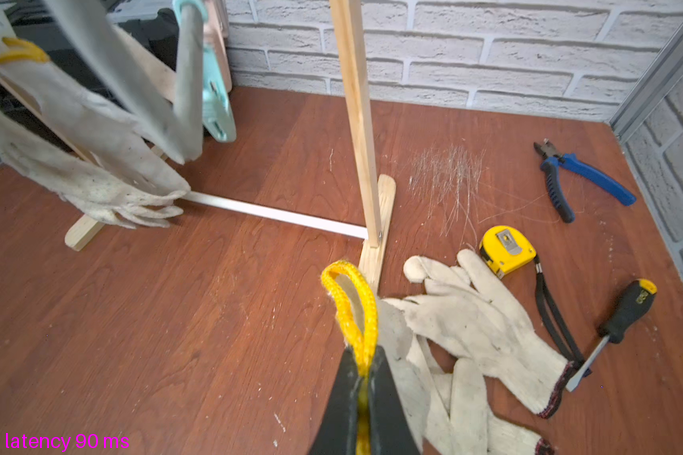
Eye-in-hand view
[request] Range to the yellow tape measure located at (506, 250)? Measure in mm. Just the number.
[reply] 337
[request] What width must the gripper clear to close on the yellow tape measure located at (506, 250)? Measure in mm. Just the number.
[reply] 61
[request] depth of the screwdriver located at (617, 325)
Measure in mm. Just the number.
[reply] 295
